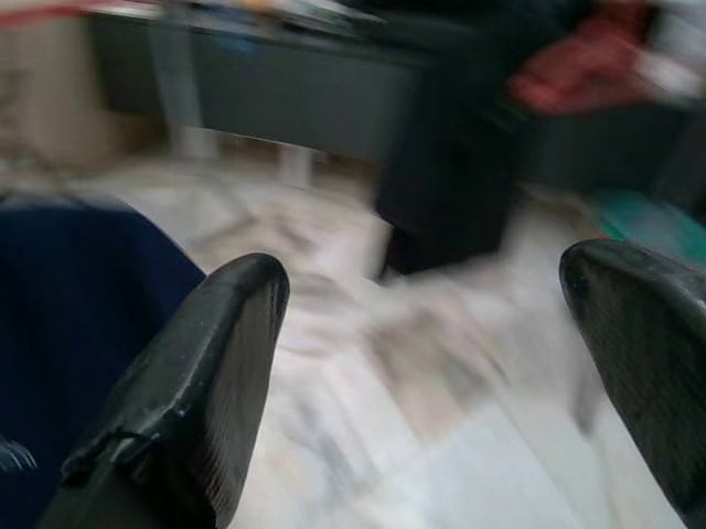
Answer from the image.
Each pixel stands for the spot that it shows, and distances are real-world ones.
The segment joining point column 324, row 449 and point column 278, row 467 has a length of 9.9 centimetres.
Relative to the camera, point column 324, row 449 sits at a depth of 91.5 centimetres.
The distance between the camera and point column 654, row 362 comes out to 7.1 centimetres.
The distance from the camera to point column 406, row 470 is 89.7 centimetres.
